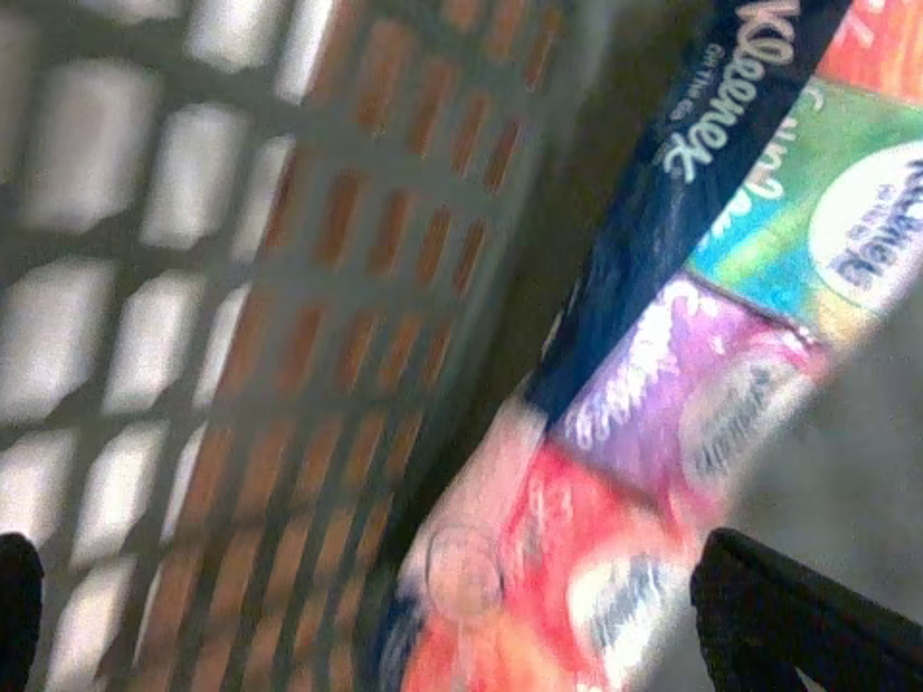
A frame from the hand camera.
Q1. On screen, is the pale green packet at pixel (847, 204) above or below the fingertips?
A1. Above.

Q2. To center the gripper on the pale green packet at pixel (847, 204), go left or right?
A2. Right.

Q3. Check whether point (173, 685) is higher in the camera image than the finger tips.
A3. No.

